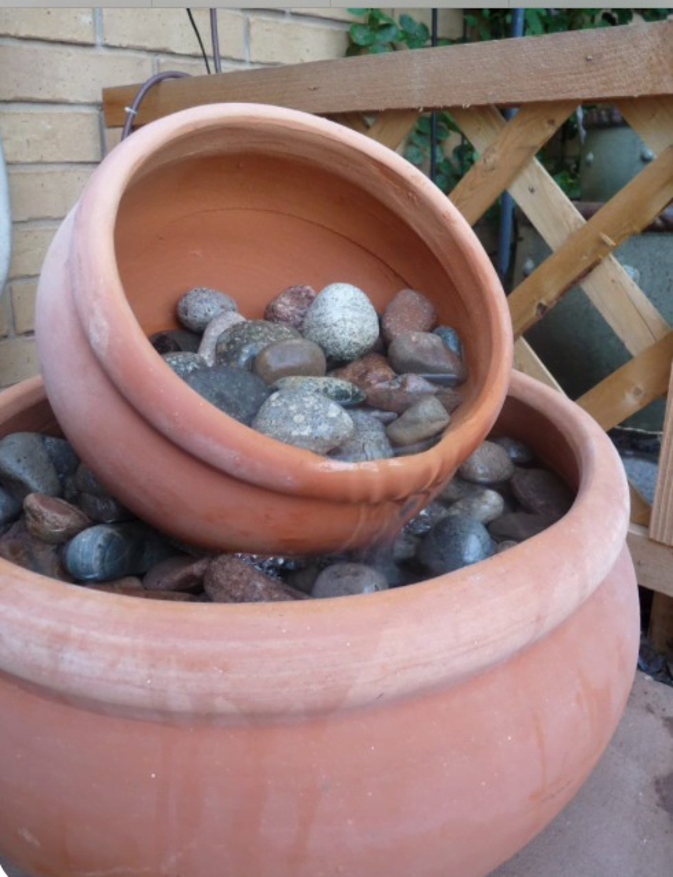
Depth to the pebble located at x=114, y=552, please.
About 0.830 m

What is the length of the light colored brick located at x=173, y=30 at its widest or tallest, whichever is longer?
About 0.188 m

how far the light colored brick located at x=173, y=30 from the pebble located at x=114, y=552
About 0.971 m

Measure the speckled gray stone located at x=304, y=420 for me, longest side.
About 0.067 m

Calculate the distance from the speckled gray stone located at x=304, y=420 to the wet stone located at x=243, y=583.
About 0.119 m

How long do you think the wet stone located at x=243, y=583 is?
About 0.069 m

